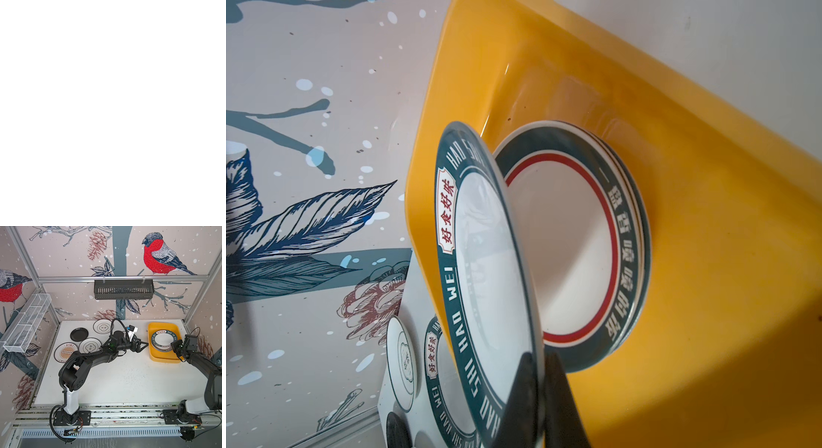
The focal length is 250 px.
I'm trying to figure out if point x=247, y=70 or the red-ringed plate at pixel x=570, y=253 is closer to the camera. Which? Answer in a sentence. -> For point x=247, y=70 versus the red-ringed plate at pixel x=570, y=253, closer to the camera is the red-ringed plate at pixel x=570, y=253.
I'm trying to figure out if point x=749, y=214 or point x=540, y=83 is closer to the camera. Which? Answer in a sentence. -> For point x=749, y=214 versus point x=540, y=83, closer to the camera is point x=749, y=214.
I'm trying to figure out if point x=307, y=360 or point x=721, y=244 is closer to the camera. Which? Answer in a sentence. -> For point x=307, y=360 versus point x=721, y=244, closer to the camera is point x=721, y=244.
